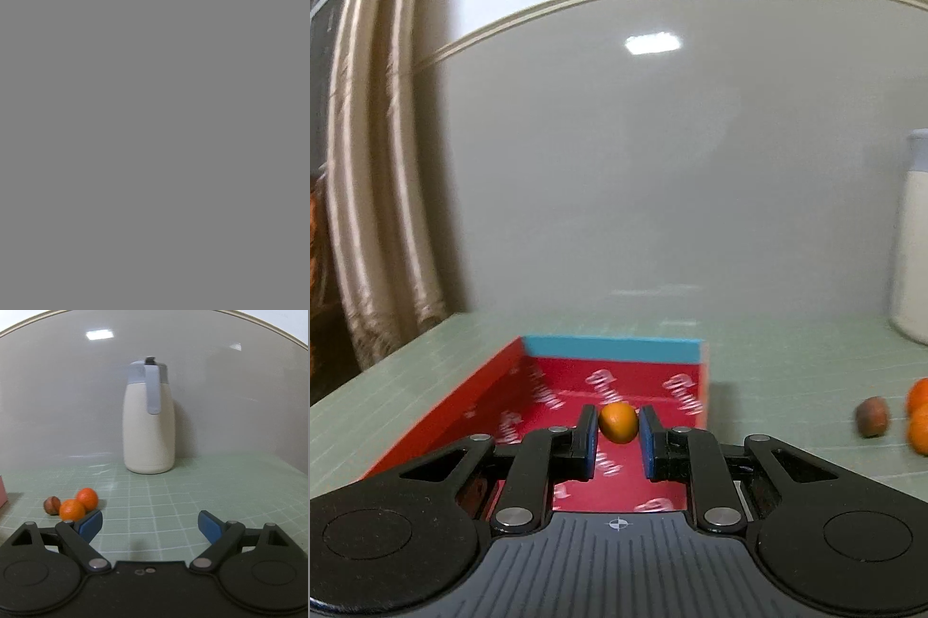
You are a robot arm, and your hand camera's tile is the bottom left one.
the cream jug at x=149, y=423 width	123 mm
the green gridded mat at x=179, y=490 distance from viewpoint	340 mm
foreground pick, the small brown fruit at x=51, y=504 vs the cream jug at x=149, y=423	The small brown fruit
